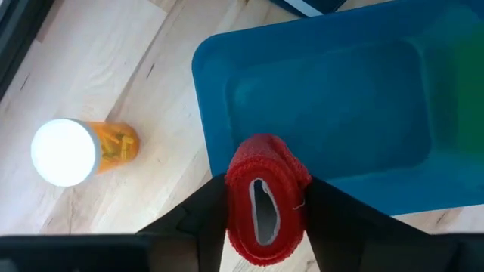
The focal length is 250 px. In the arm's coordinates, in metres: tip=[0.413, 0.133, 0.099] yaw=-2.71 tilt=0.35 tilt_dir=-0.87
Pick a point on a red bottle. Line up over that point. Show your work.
Red bottle: at (263, 203)
Where the gripper would land: (266, 181)
Offset right in the picture ≈ -0.001 m
Offset up in the picture ≈ -0.004 m
Picture right, in the arm's axes = (cos(yaw), sin(yaw)) = (cos(-2.71), sin(-2.71)) = (-0.908, -0.418)
Picture up, in the arm's axes = (-sin(yaw), cos(yaw)) = (0.418, -0.908)
Move = offset right × picture right + offset up × picture up = -0.001 × (-0.908, -0.418) + (-0.004) × (0.418, -0.908) = (-0.001, 0.004) m
New position = tip + move = (0.413, 0.133) + (-0.001, 0.004) = (0.412, 0.137) m
Length of the move = √((-0.001)² + 0.004²) = 0.004 m
Lined up before moving (within 0.02 m)? 0.004 < 0.02, so yes
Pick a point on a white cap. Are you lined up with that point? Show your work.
White cap: at (79, 151)
Where the gripper would land: (266, 181)
Offset right in the picture ≈ -0.122 m
Offset up in the picture ≈ 0.011 m
Picture right, in the arm's axes = (cos(yaw), sin(yaw)) = (cos(-2.71), sin(-2.71)) = (-0.908, -0.418)
Picture up, in the arm's axes = (-sin(yaw), cos(yaw)) = (0.418, -0.908)
Move = offset right × picture right + offset up × picture up = -0.122 × (-0.908, -0.418) + 0.011 × (0.418, -0.908) = (0.115, 0.041) m
New position = tip + move = (0.413, 0.133) + (0.115, 0.041) = (0.528, 0.174) m
Length of the move = √(0.115² + 0.041²) = 0.122 m
Lined up (within 0.02 m)? 0.122 ≥ 0.02, so no
